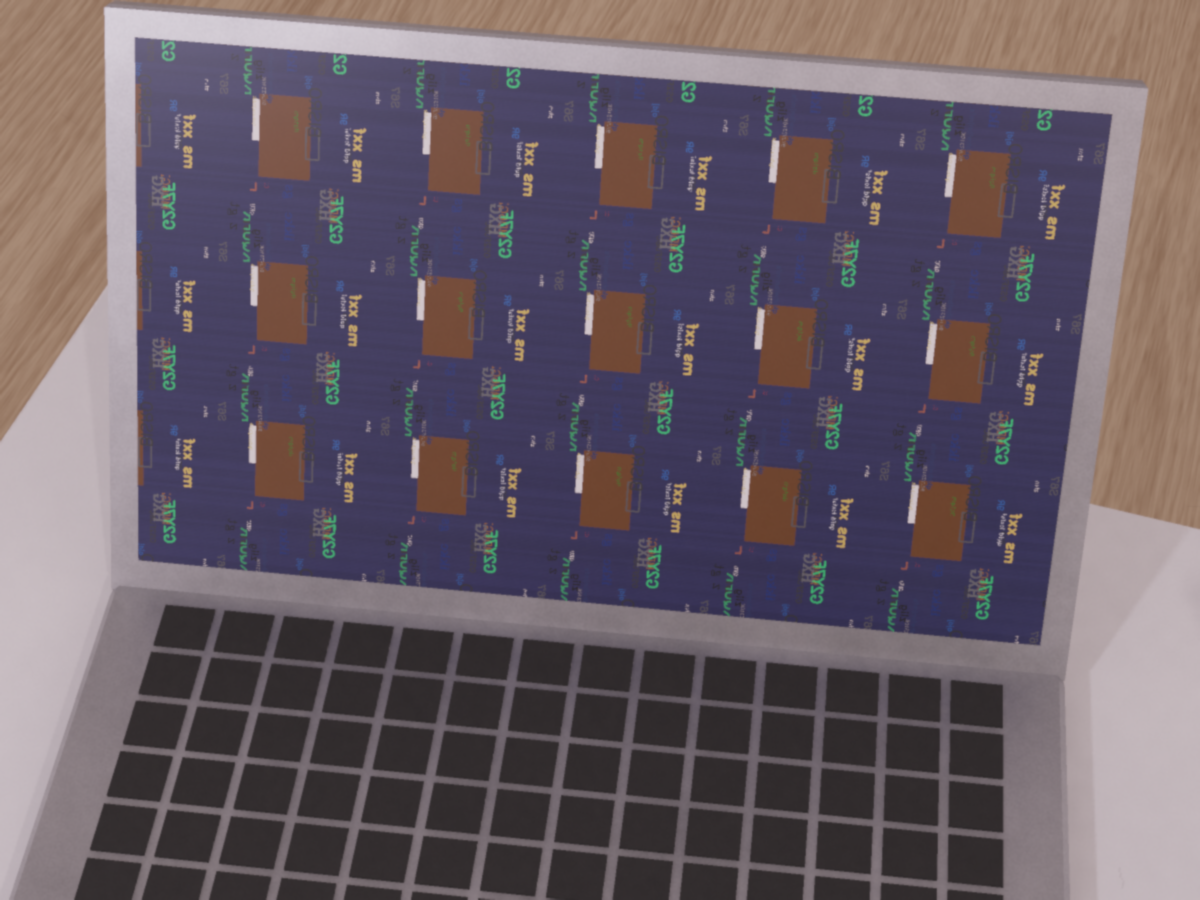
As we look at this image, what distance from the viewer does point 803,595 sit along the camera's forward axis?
732 millimetres

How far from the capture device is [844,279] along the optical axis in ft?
2.288

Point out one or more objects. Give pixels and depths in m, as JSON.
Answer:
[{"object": "laptop", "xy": [586, 468], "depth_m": 0.725}]

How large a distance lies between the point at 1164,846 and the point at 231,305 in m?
0.323

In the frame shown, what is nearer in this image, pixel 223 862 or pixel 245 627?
pixel 223 862

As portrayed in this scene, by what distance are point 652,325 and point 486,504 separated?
0.078 metres

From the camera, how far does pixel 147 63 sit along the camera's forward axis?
27.39 inches

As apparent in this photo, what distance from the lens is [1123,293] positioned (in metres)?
2.256

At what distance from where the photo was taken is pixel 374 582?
745mm

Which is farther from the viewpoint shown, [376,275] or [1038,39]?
[1038,39]

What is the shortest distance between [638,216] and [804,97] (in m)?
0.060

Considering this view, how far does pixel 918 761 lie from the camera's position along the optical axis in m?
0.709

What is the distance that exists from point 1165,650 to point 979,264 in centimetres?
15.1

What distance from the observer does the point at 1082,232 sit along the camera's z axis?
0.686 metres

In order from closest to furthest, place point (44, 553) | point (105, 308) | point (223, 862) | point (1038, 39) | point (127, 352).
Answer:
point (223, 862), point (127, 352), point (44, 553), point (105, 308), point (1038, 39)

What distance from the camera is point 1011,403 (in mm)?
705

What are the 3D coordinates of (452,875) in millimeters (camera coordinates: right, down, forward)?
(-42, 122, 680)

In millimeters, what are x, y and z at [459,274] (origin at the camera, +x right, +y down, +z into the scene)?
(-42, -52, 708)
